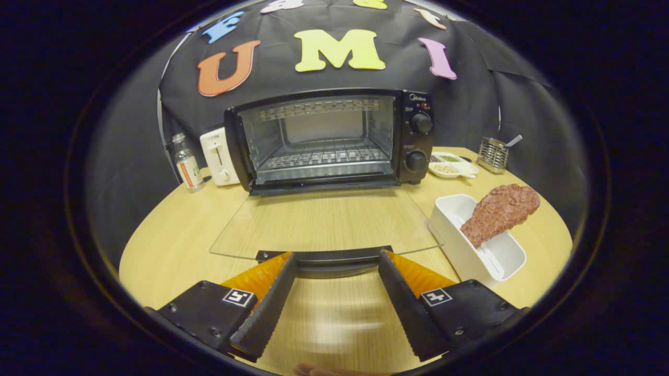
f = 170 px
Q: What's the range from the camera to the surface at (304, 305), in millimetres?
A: around 120 millimetres
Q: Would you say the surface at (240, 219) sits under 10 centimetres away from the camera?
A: no
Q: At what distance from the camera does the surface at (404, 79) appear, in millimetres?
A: around 495 millimetres
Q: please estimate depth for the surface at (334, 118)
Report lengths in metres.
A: around 0.425 metres
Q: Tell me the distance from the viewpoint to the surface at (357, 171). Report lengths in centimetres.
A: around 30.9 centimetres
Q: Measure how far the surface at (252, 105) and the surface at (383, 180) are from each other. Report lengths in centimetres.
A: around 26.5 centimetres
